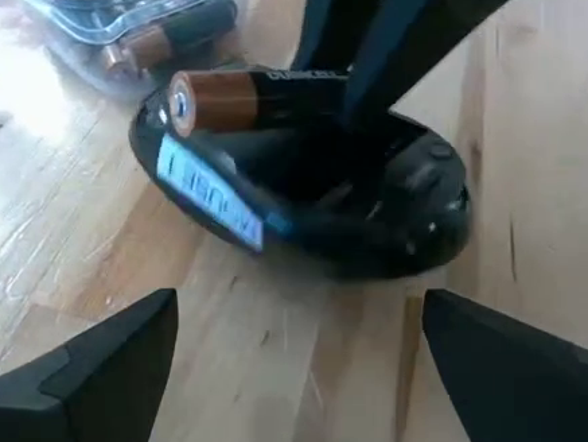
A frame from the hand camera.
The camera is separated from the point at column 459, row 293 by 134 mm.
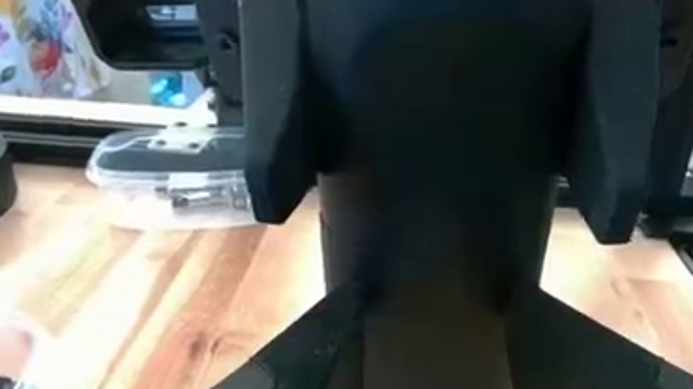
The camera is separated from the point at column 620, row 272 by 433 mm.
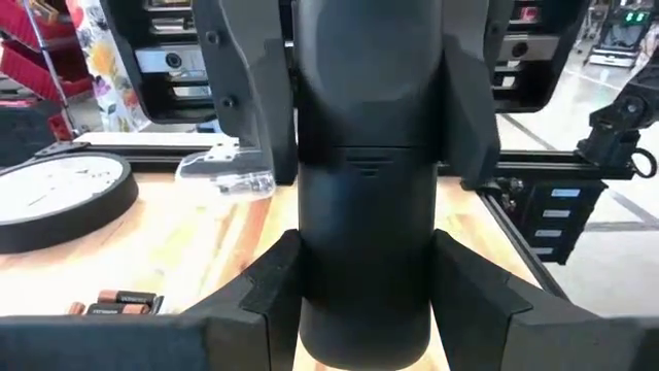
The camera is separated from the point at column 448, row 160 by 88 mm.
